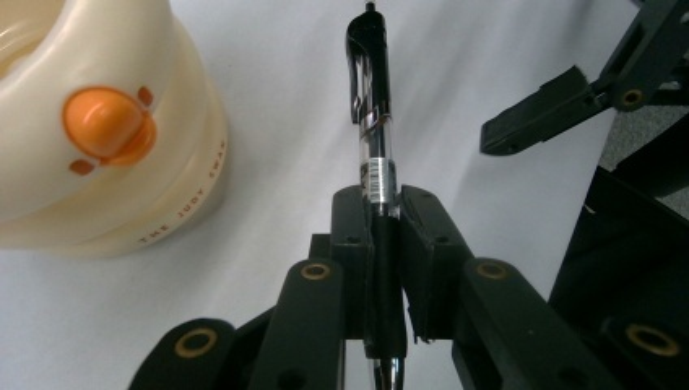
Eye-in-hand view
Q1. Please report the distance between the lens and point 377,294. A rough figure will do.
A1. 3 inches

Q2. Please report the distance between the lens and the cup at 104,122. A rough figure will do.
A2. 3 inches

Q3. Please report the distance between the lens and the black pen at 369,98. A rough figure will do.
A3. 4 inches

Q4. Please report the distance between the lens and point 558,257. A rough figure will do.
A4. 7 inches

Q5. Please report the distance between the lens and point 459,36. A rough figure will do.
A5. 8 inches

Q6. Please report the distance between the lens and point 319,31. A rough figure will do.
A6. 8 inches

